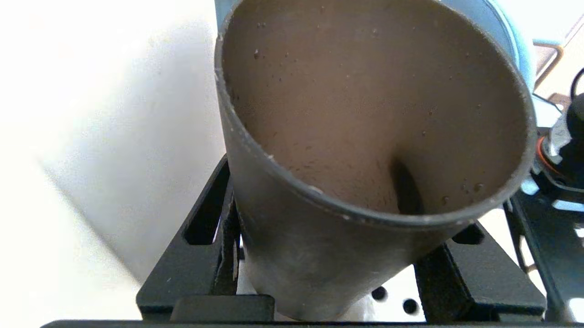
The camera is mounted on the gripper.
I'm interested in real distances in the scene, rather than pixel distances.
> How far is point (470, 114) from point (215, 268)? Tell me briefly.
~75 mm
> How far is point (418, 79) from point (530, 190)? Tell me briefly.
~354 mm
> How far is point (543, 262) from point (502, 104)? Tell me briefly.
~315 mm
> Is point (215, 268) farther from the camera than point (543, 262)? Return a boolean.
false
